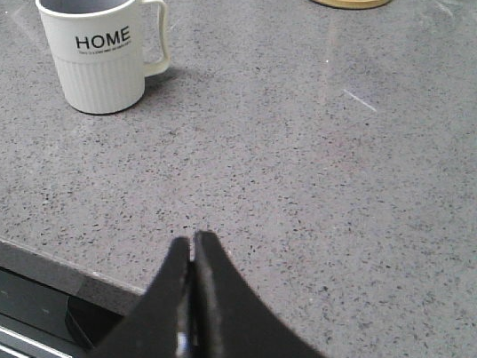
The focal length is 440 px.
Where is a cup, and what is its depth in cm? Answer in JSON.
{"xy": [91, 17], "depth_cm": 32.9}
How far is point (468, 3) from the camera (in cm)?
55.9
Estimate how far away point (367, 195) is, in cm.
31.9
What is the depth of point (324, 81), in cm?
43.2
